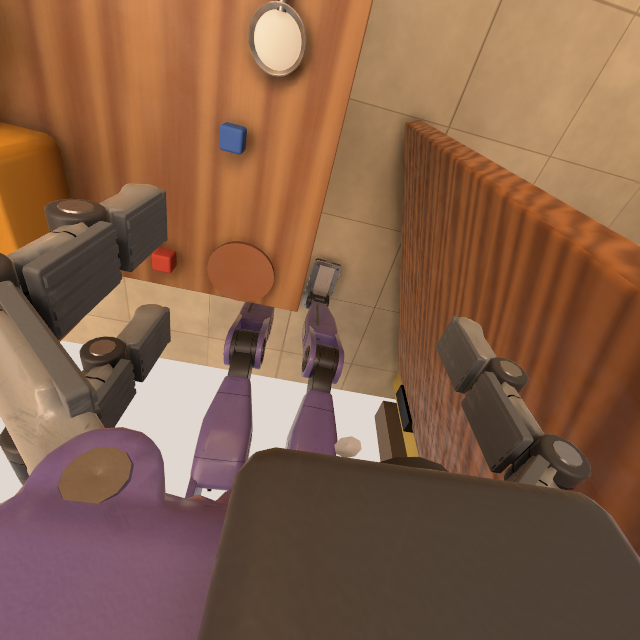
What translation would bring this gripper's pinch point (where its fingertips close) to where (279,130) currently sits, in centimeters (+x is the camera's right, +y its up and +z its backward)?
(-3.6, 17.7, -17.1)

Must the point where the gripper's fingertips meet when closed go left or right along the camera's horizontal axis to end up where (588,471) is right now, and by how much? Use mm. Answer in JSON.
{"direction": "right", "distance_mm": 81}

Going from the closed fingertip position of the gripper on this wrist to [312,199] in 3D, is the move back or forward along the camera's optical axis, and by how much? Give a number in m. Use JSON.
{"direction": "forward", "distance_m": 0.211}

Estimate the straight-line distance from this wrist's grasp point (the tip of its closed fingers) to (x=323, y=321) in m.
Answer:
0.84

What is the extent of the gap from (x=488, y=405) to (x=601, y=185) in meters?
1.29

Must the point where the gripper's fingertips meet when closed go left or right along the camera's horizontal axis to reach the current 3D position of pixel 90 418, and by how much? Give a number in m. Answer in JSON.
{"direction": "left", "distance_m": 0.034}

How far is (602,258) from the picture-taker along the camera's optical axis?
0.27 meters

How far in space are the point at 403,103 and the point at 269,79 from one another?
2.520 ft

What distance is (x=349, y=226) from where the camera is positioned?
44.33 inches

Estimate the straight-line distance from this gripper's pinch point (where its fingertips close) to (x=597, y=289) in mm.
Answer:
251

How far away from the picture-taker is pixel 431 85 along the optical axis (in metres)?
0.89

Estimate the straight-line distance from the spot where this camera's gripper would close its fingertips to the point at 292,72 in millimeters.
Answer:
258

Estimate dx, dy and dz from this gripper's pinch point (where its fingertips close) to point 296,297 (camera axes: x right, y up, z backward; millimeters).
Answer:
(-28, 23, -288)

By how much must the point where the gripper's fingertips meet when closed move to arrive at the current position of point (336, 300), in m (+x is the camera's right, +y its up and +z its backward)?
(0.067, 0.069, -1.153)

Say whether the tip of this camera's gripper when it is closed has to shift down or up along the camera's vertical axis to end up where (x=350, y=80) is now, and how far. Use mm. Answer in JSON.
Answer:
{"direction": "up", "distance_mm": 208}

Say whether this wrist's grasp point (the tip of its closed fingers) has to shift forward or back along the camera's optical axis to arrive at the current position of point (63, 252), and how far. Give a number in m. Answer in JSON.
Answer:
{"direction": "back", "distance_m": 0.076}

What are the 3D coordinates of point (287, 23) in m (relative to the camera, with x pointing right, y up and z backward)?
(-0.026, 0.242, -0.273)

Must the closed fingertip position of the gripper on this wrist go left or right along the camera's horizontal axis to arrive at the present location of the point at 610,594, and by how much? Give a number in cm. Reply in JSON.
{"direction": "right", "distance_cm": 2.2}

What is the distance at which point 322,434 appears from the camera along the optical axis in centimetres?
71.3

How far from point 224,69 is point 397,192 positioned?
0.85 metres
